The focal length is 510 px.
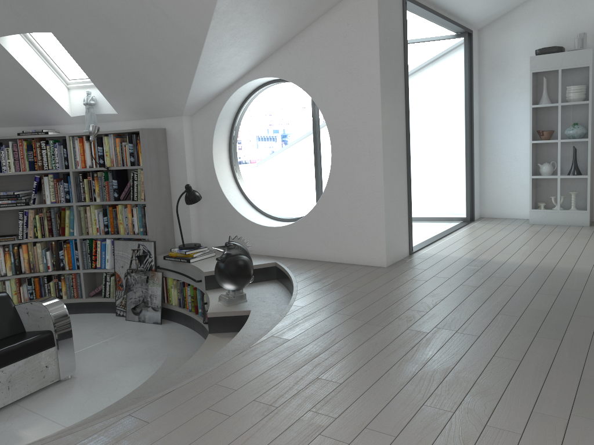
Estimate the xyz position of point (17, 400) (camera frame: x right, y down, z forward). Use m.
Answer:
(-2.07, 1.43, 3.80)

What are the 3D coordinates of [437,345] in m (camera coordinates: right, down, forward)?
(0.75, 0.74, 2.75)

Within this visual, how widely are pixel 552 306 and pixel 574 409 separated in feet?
4.37

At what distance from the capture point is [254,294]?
450 centimetres

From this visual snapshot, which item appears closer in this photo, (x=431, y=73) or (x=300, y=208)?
(x=300, y=208)

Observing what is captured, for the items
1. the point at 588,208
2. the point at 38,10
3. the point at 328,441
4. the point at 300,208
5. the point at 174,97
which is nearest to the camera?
the point at 328,441

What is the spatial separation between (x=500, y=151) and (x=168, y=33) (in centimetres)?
453

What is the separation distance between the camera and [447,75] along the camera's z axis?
2727 centimetres

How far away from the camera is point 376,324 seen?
3.12 m

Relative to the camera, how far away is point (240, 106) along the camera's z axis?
5.53 meters

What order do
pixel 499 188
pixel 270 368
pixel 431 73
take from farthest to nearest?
pixel 431 73, pixel 499 188, pixel 270 368

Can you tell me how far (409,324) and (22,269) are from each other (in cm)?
464

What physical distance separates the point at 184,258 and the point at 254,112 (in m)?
30.8

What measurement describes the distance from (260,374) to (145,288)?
331cm

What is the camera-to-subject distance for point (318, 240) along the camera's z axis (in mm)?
4869

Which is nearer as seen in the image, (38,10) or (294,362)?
(294,362)

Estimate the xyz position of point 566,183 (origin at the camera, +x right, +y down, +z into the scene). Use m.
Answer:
(13.42, -1.18, 25.61)

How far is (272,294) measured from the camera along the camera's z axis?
14.6ft

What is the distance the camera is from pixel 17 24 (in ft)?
15.1

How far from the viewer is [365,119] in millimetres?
4428

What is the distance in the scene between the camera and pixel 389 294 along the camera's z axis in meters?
3.71

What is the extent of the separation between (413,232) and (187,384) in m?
4.18

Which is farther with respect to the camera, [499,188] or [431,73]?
[431,73]
